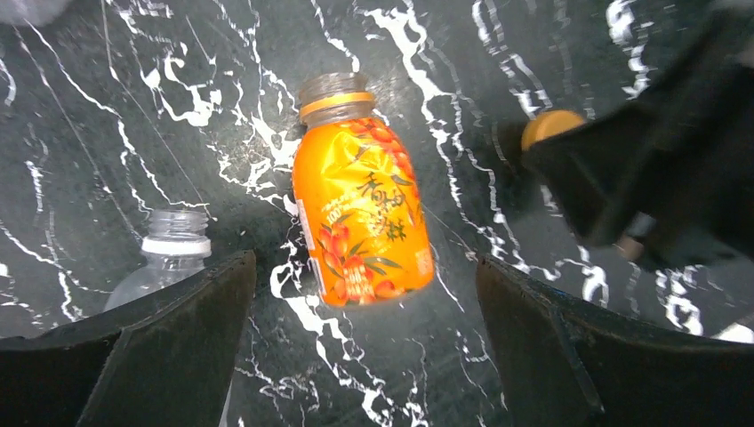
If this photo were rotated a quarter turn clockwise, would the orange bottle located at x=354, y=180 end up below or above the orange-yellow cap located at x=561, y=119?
above
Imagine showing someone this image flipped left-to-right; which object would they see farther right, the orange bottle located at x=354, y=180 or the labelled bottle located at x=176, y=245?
the labelled bottle
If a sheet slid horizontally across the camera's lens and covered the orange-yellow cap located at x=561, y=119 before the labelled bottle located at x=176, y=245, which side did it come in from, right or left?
right
